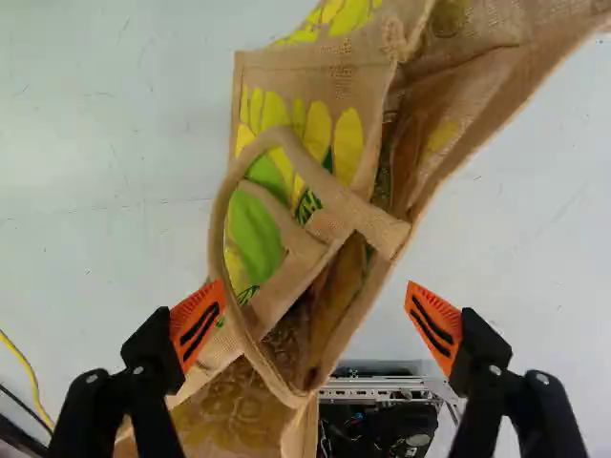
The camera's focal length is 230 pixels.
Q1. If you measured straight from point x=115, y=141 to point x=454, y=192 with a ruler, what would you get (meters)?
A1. 0.569

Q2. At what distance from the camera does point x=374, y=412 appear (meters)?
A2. 0.532

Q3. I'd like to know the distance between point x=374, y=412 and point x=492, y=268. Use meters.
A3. 0.418

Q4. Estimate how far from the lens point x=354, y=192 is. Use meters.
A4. 0.118

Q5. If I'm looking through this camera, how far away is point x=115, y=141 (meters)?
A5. 0.365

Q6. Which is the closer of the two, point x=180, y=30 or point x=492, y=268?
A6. point x=180, y=30

